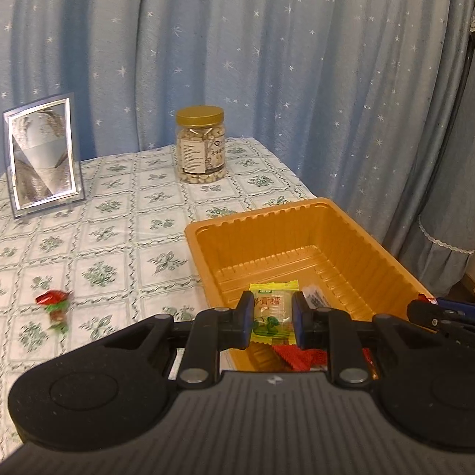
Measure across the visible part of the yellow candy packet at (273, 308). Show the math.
Actual size ≈ 3.4 cm
Opposite edges: (273, 282), (274, 344)
Apparent size = sqrt((274 - 273)^2 + (344 - 282)^2) = 62 px
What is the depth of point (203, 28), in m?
0.568
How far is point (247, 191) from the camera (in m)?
0.509
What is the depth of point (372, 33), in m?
0.712
